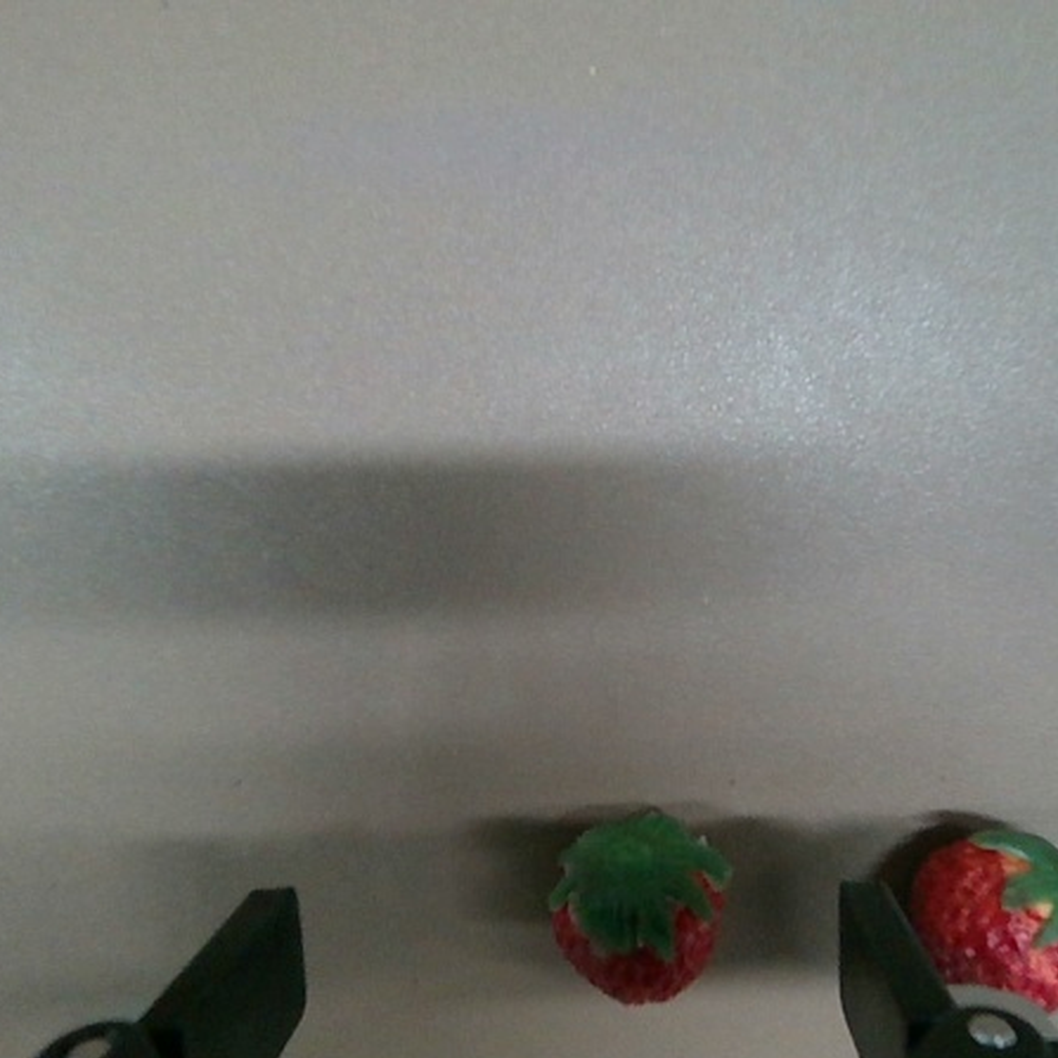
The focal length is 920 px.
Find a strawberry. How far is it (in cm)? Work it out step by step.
Location: (635, 900)
Edge pixels: (565, 850), (709, 958)
Span in pixels = √((709 - 565)² + (958 - 850)²) = 180 px
Real span ≈ 3.1 cm
Distance from the camera = focal length · real span / span in pixels = 920 · 3.1 / 180 = 15.8 cm
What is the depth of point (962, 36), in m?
0.155
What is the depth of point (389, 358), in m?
0.164
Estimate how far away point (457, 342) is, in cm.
16.4
